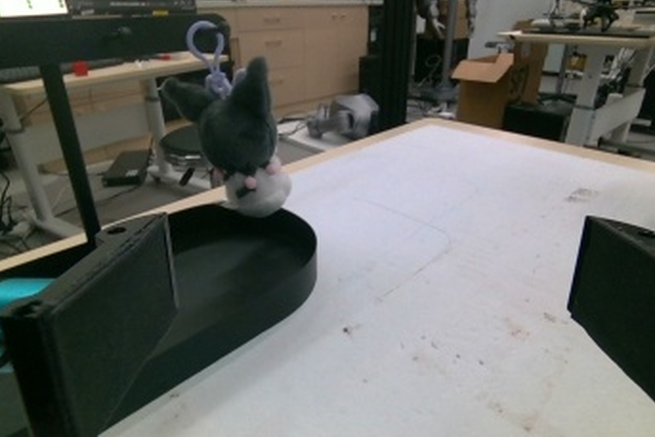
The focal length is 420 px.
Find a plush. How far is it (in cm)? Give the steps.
Position in the image: (230, 111)
Edge pixels: (212, 74), (246, 215)
Size in the image = √((246 − 212)² + (215 − 74)²) = 145 px
Actual size ≈ 11.6 cm
Distance = focal length × actual size / size in the image = 420 × 11.6 / 145 = 33.6 cm
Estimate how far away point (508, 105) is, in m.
2.217
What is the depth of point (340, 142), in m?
2.551
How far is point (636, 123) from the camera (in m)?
2.691
